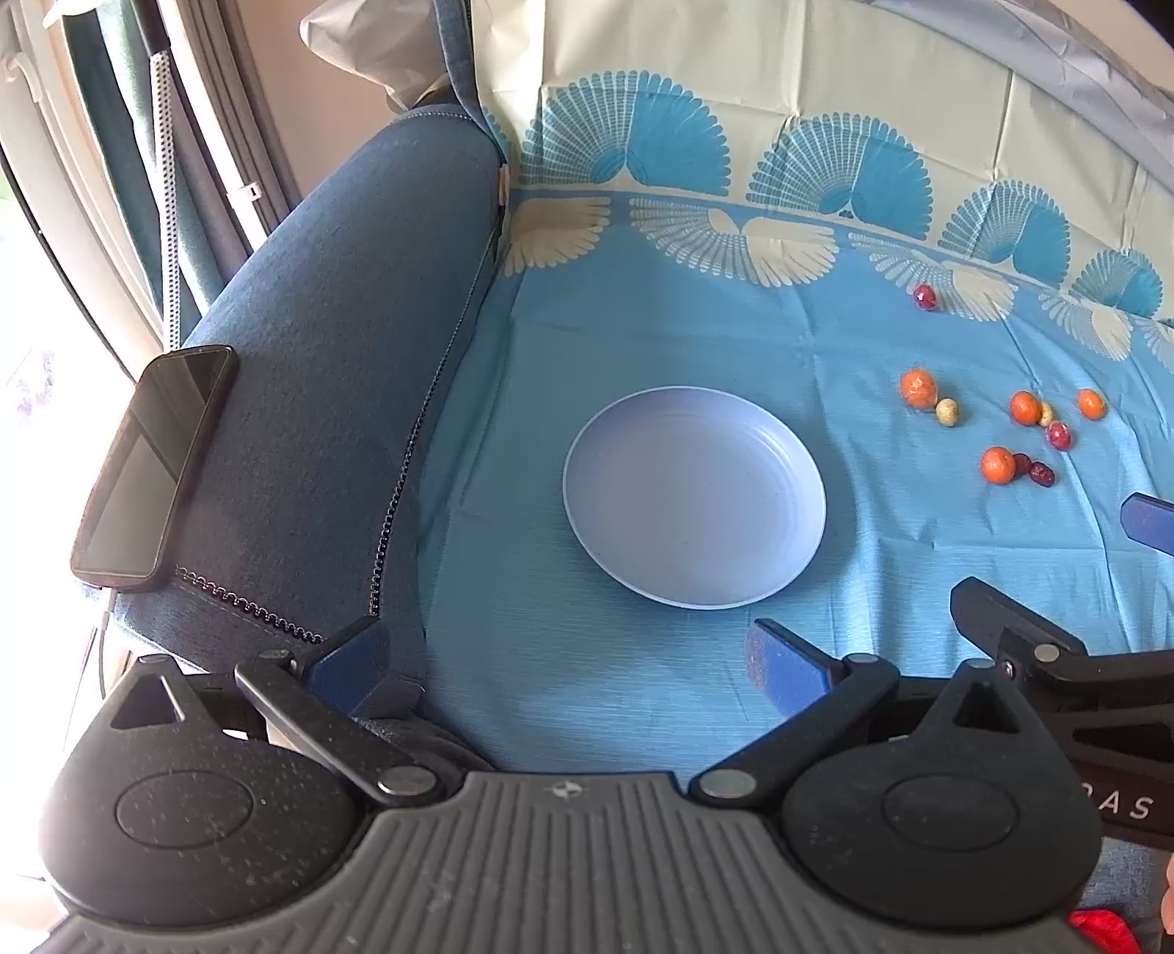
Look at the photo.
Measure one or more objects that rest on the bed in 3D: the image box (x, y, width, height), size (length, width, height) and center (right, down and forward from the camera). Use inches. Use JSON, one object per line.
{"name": "light blue plate", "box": [563, 387, 263, 222], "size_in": [7.7, 7.2, 0.7], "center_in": [3.3, 0.4, 16.1]}

